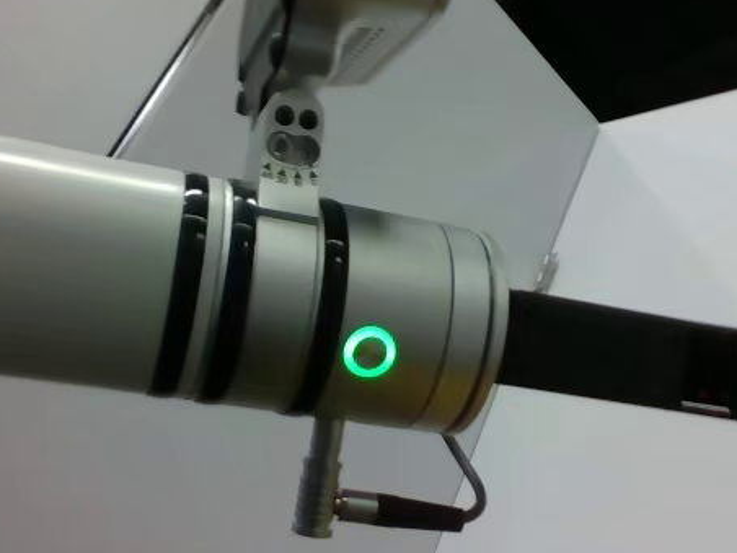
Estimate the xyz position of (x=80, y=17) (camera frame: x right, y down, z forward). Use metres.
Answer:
(-0.193, -0.174, 0.673)

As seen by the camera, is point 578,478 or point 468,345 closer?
point 468,345

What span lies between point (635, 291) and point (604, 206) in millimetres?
129

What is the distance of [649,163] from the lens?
889 millimetres

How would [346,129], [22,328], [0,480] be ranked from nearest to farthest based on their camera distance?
[22,328] → [0,480] → [346,129]

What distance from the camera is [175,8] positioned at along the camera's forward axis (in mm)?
713

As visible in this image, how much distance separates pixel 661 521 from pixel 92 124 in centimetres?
45.3

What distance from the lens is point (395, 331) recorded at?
0.748 ft

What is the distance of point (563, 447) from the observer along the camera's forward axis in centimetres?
73.8

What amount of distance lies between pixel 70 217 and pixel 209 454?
1.611 ft

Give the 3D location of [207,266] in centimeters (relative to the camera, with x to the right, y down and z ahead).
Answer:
(-3.6, -0.2, 21.9)

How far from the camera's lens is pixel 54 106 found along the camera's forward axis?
25.73 inches

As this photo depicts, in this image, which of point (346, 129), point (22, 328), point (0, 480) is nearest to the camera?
point (22, 328)

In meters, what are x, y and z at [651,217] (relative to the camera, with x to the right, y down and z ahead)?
(0.238, -0.049, 0.839)

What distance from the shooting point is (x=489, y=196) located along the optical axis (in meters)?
0.903

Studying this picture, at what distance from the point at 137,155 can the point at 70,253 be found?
1.578 feet

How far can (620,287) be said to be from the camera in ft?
2.652

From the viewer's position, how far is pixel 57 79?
2.156ft

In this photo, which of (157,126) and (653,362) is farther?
(157,126)

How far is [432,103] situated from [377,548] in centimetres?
38.2

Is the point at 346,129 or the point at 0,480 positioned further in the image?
the point at 346,129

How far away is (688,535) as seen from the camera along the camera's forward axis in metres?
0.609
